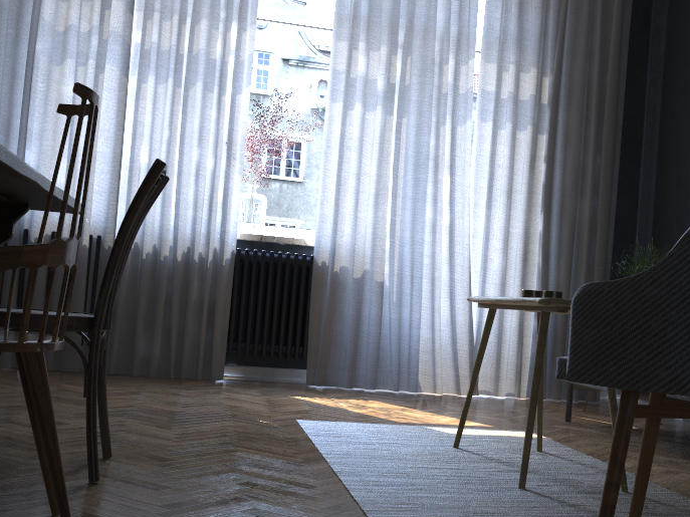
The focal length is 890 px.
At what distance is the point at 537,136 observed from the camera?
207 inches

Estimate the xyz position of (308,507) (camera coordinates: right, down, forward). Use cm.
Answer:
(-8, 59, 209)

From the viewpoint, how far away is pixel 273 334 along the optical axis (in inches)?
198

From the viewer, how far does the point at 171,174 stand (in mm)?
4918

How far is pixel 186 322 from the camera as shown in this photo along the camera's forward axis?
4.90 meters

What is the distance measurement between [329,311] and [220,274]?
2.09 ft

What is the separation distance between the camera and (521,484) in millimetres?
2465

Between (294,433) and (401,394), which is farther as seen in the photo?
(401,394)

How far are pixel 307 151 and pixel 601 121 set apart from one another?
5.93ft

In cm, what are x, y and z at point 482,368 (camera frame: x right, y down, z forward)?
(81, 65, 521)

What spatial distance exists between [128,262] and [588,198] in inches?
106

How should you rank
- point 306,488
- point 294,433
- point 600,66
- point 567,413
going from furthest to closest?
1. point 600,66
2. point 567,413
3. point 294,433
4. point 306,488

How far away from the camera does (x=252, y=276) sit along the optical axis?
5.03m

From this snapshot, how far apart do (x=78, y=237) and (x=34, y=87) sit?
137 inches

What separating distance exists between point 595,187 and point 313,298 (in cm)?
186

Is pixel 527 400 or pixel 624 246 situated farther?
pixel 624 246

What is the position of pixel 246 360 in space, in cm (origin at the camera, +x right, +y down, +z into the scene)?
(-56, 59, 516)

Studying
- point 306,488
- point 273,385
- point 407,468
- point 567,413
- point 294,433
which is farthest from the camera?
point 273,385

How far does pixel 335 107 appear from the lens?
5.11 metres

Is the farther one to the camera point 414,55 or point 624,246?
point 624,246

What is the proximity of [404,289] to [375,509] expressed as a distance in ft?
10.1

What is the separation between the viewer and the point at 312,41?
5507 mm

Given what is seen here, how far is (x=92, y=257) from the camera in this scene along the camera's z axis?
4915mm
